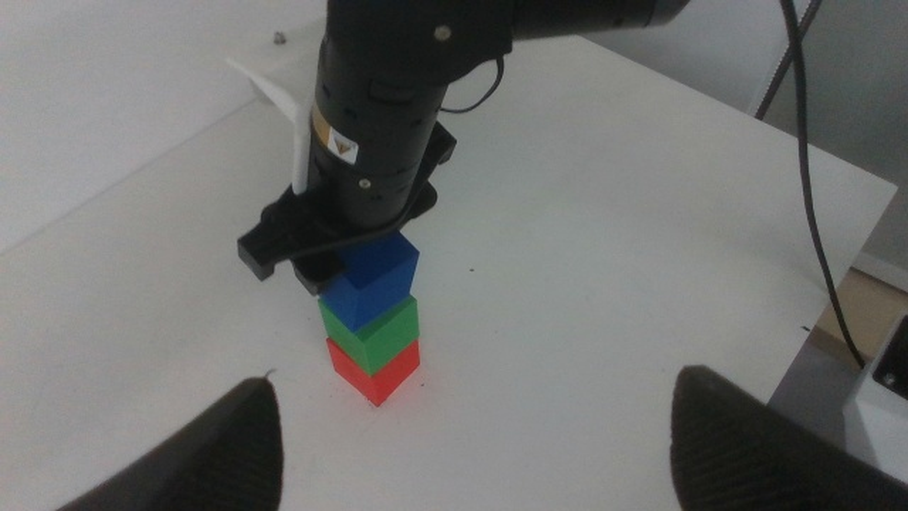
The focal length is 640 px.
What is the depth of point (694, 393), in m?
0.107
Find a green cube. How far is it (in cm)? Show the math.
Position in the image: (376, 342)
Endpoints: (330, 338), (417, 335)
Span in the image = √((417 - 330)² + (338 - 335)²) = 87 px
True span ≈ 6.3 cm
Depth = focal length × true span / span in the image = 640 × 6.3 / 87 = 46.3 cm
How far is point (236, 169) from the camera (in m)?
0.669
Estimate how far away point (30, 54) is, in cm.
52.9
